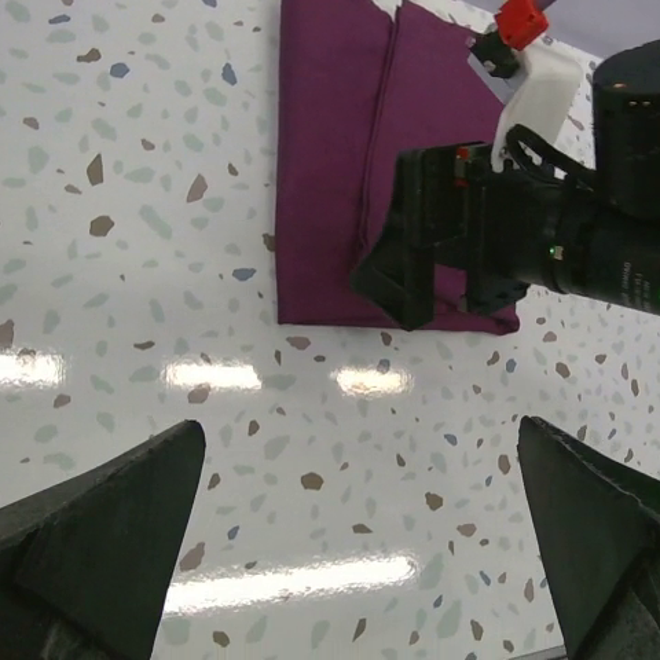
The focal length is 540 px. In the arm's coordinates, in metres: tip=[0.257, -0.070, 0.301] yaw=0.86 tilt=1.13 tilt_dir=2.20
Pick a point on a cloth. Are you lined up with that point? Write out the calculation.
Cloth: pixel (374, 88)
Going straight down, the gripper lands at: (207, 446)
Error right in the picture ≈ 0.124 m
Error up in the picture ≈ 0.335 m
Picture right, in the arm's axes = (cos(yaw), sin(yaw)) = (cos(0.86), sin(0.86)) = (0.652, 0.758)
Picture up, in the arm's axes = (-sin(yaw), cos(yaw)) = (-0.758, 0.652)
Move = error right × picture right + error up × picture up = 0.124 × (0.652, 0.758) + 0.335 × (-0.758, 0.652) = (-0.173, 0.312) m
New position = tip + move = (0.257, -0.070) + (-0.173, 0.312) = (0.084, 0.242) m
Length of the move = √((-0.173)² + 0.312²) = 0.357 m
Lined up (within 0.02 m)? 0.357 ≥ 0.02, so no
